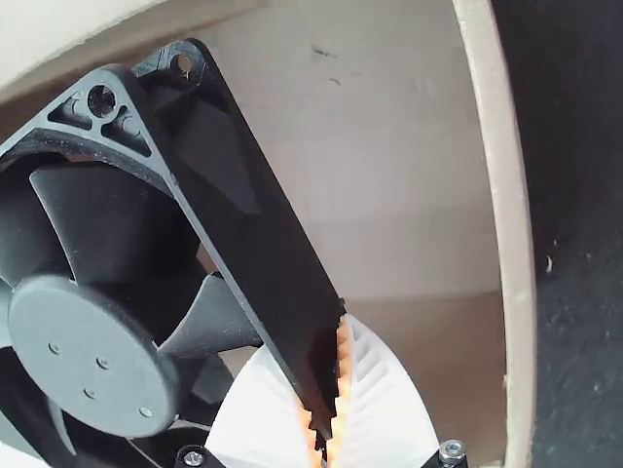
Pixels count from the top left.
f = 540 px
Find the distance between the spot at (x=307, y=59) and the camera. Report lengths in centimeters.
18.0 cm
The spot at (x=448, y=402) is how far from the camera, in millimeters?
227 mm
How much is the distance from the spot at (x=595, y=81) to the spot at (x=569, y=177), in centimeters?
3.7 cm
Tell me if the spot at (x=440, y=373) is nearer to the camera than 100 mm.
No
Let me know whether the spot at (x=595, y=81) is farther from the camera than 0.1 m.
Yes
